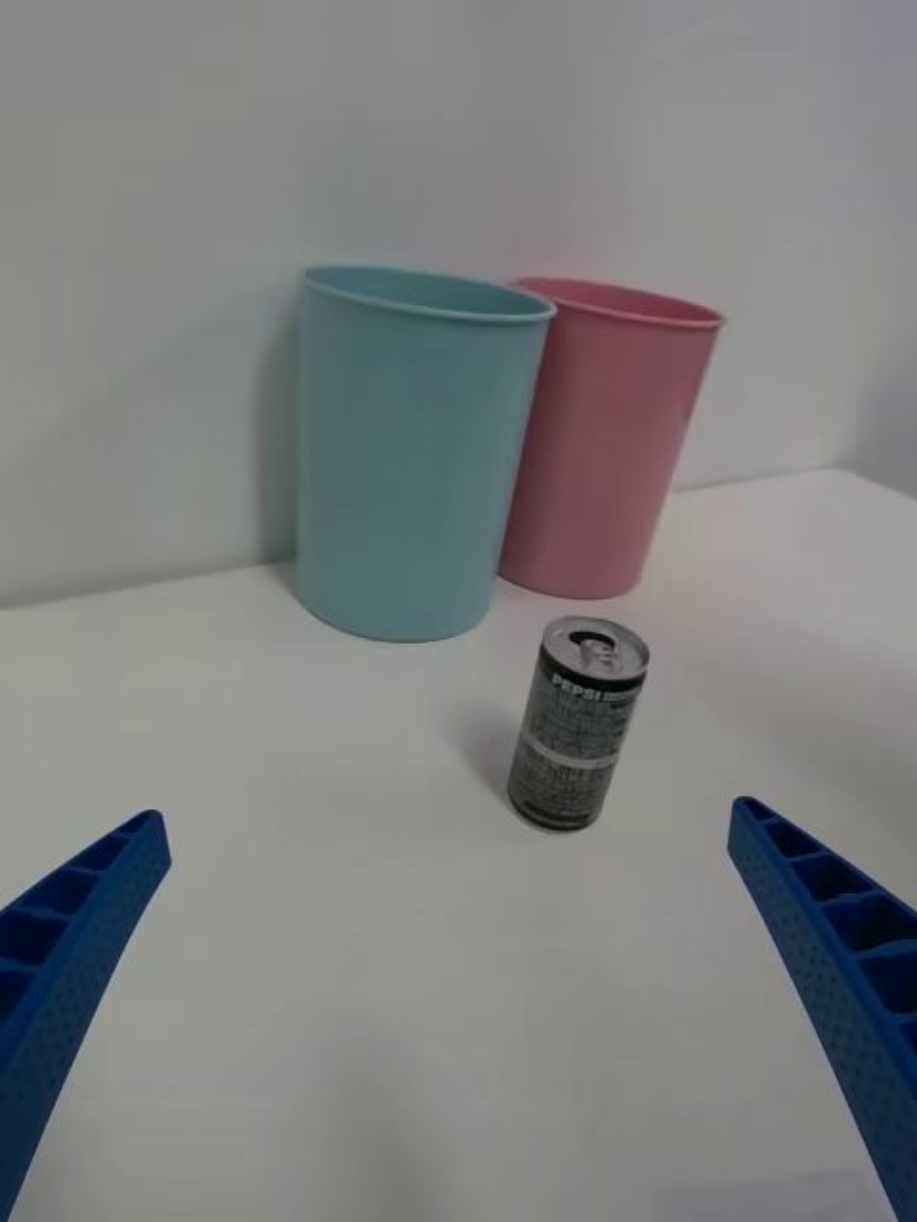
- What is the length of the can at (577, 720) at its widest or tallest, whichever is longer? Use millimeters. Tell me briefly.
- It measures roughly 114 millimeters.
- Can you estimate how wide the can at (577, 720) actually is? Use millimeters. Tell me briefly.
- Looks like 51 millimeters.
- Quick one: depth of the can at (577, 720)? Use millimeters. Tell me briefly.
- Estimated at 357 millimeters.
